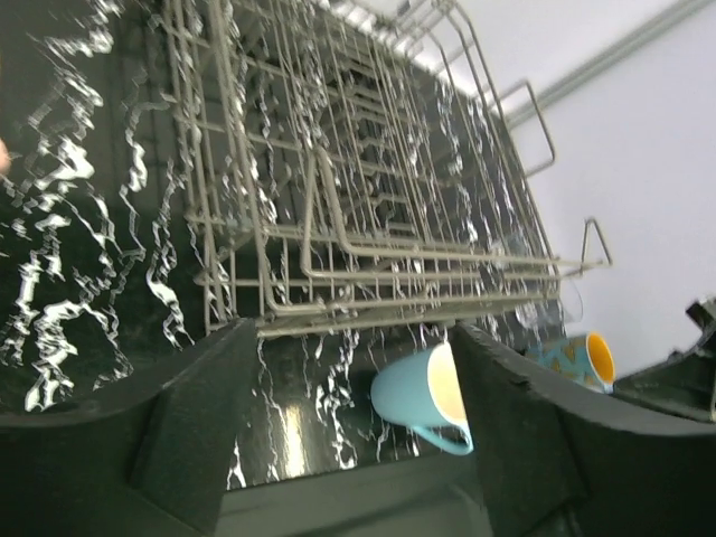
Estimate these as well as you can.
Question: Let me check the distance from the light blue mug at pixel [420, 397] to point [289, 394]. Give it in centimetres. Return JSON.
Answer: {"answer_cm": 13.5}

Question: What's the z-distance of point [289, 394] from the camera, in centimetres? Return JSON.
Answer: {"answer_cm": 45.1}

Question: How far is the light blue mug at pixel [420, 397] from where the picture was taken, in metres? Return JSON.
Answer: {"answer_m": 0.447}

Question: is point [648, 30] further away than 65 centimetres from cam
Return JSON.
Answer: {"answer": true}

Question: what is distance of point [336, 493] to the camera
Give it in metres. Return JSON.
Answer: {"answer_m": 0.444}

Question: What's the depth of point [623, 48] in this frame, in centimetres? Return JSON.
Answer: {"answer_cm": 90.7}

